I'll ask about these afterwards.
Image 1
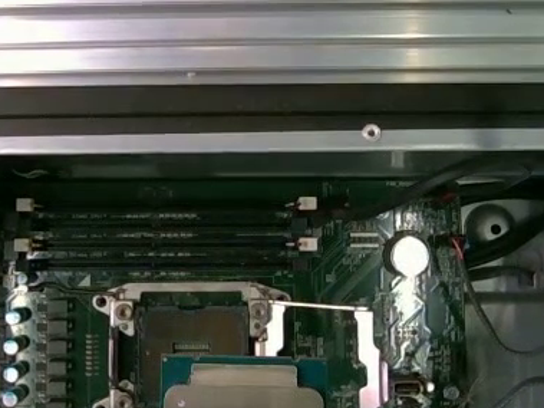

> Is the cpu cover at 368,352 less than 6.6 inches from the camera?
No
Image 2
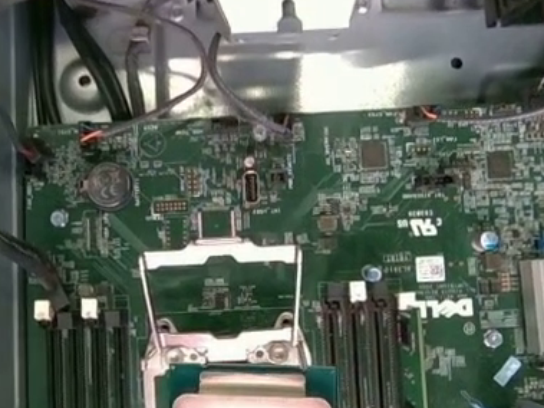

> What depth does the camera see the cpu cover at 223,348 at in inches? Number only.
9.8
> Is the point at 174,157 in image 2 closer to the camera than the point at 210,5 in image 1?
Yes
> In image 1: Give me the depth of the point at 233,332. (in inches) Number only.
11.5
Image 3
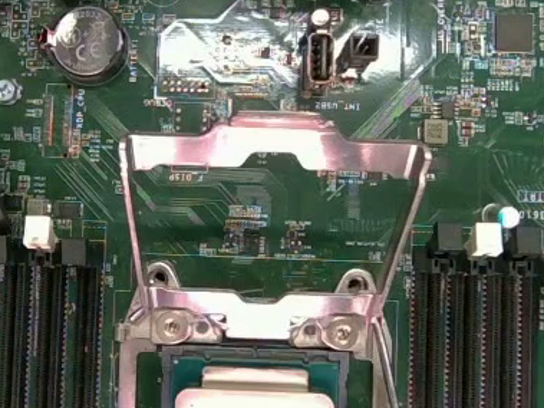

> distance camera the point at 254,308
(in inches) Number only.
6.0
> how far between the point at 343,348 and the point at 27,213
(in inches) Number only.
3.8
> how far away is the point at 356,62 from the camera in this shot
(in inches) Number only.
6.3
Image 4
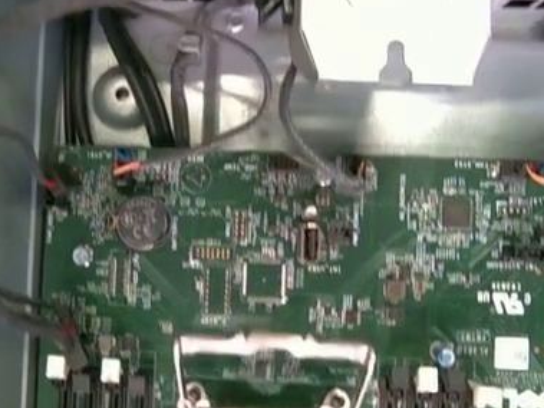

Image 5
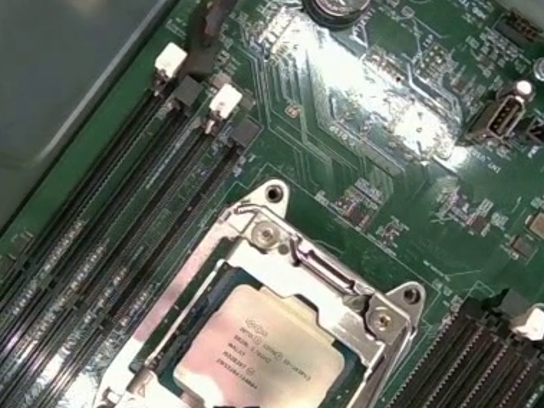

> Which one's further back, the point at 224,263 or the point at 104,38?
point at 224,263
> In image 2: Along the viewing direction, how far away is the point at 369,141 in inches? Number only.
10.6
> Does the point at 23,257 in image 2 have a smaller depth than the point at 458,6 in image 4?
No
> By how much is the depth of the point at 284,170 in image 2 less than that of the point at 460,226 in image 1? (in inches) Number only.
1.7
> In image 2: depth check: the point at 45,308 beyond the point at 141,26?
No
